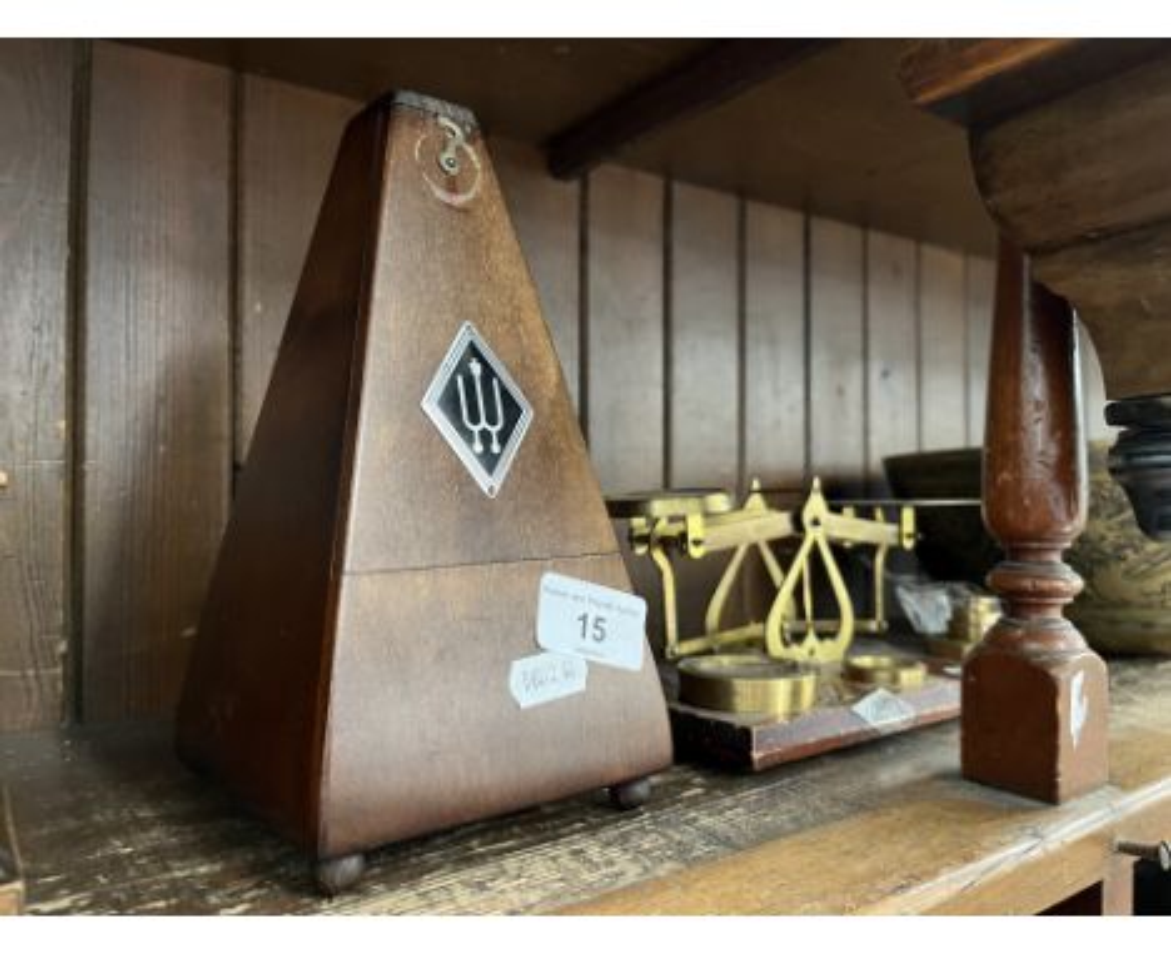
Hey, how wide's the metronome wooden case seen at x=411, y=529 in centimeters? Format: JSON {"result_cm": 10.8}
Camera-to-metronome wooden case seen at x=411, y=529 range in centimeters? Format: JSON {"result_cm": 35.6}
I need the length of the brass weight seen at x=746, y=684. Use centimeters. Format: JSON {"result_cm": 4.7}
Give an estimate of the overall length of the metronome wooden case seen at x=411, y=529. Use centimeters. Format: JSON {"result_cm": 21.8}
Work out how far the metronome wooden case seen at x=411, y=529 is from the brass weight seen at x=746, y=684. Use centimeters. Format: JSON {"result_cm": 14.3}
